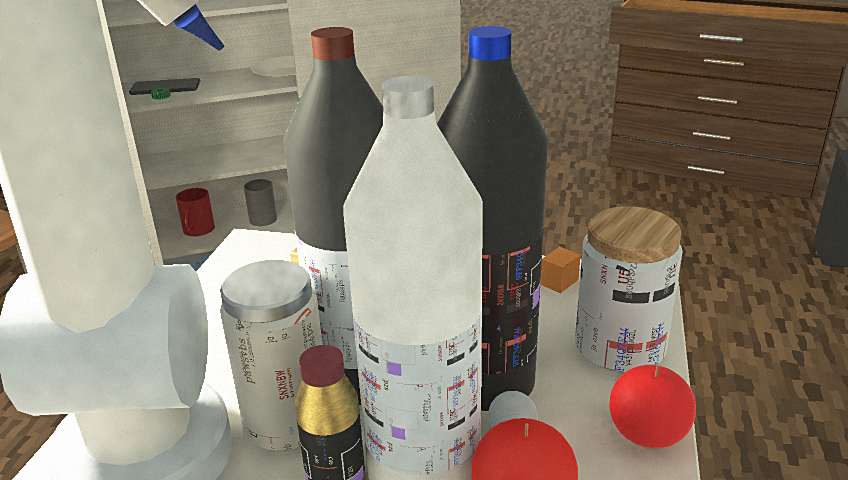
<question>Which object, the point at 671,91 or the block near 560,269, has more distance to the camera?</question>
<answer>It would be the point at 671,91.</answer>
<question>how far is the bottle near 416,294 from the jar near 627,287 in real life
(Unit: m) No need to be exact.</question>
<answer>Looks like 0.25 m.</answer>
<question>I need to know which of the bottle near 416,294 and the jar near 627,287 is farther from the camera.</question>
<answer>The jar sits farther back.</answer>
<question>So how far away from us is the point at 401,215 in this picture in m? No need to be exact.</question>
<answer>Somewhere near 0.45 m.</answer>
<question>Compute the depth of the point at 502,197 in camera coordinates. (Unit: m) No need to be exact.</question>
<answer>Close to 0.56 m.</answer>
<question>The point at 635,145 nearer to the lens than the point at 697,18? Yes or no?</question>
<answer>No.</answer>
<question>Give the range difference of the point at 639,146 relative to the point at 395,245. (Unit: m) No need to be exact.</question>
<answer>Just about 2.07 m.</answer>
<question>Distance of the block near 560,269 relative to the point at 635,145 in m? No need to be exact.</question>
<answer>Somewhere around 1.85 m.</answer>
